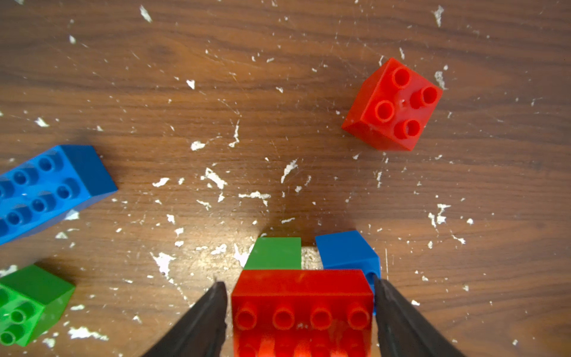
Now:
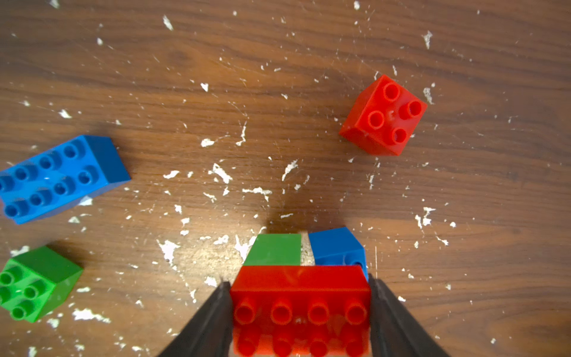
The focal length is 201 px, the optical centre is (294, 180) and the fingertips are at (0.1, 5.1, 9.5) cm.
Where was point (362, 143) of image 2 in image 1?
[367, 137]
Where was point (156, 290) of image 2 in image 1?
[154, 305]
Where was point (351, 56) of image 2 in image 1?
[352, 39]
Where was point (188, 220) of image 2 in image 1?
[182, 230]
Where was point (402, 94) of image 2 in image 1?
[413, 79]
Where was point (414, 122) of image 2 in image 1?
[428, 111]
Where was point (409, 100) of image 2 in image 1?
[422, 87]
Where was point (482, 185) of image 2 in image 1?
[502, 177]
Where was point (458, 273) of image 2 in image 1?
[476, 273]
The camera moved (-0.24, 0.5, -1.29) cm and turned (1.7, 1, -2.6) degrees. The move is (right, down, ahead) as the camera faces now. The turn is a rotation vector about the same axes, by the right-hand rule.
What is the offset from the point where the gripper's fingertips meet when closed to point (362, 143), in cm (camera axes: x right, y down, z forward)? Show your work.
Same point in image 1: (367, 137)
Lens distortion: small
Corrected for the turn = (367, 137) rotated by (-1.7, -1, 2.6) degrees = (364, 147)
Disparity in y = 147 - 143 = 4 px, too small to triangulate
Depth ≈ 13.6 cm
Right of the camera ≈ 4.6 cm
Down from the camera ≈ -2.3 cm
From the fingertips = (right, down, depth) - fingertips = (4.6, -2.3, 13.6) - (0.1, 5.1, 9.5) = (4.5, -7.4, 4.1) cm
Between the fingers? no
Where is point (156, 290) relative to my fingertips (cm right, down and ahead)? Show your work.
Same point in image 1: (154, 305)
Lens distortion: small
Corrected for the turn = (154, 305) rotated by (-1.7, -1, 2.6) degrees = (140, 308)
Disparity in y = 308 - 290 = 18 px
Pixels from centre = 308 - 180 = 128 px
Depth = (focal length × move down - pixels from centre × move ahead) / disparity = (201 × 0.5 - 128 × (-1.29)) / 18 = (100.5 - (-165.12)) / 18 = 265.62 / 18 = 14.8 cm
Right of the camera ≈ -10.3 cm
Down from the camera ≈ 7.7 cm
From the fingertips = (right, down, depth) - fingertips = (-10.3, 7.7, 14.8) - (0.1, 5.1, 9.5) = (-10.4, 2.6, 5.3) cm
Between the fingers? no
